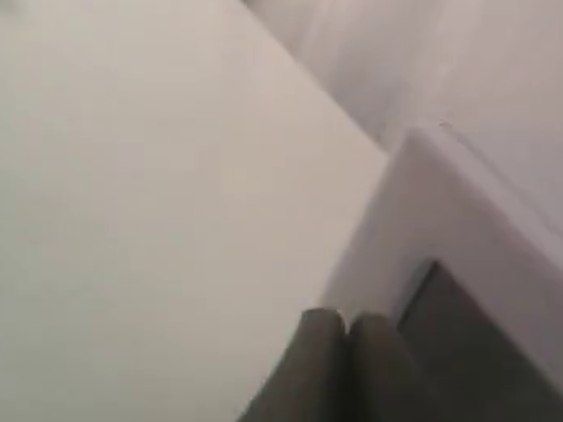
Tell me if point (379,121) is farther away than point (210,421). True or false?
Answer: true
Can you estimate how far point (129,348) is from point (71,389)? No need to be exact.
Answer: 56 mm
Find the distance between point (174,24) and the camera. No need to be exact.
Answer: 1103 mm
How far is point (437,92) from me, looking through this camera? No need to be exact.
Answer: 951 mm
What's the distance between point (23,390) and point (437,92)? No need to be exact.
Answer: 605 mm
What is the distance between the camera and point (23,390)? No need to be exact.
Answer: 536 mm
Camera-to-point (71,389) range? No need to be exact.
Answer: 550 mm
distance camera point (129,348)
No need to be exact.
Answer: 595 mm
